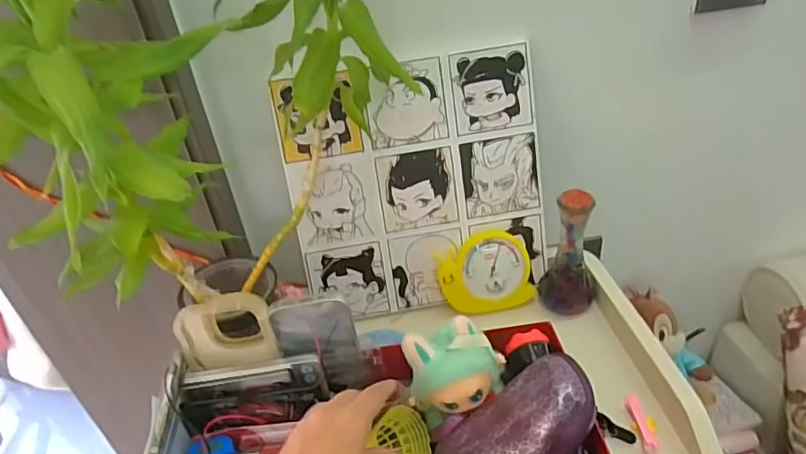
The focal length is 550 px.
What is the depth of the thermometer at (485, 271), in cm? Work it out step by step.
Endpoints: (435, 271), (531, 271)
True span ≈ 11.6 cm
Span in pixels = 531 − 435 = 96 px
Depth = focal length × true span ÷ span in pixels = 550 × 11.6 ÷ 96 = 66.5 cm
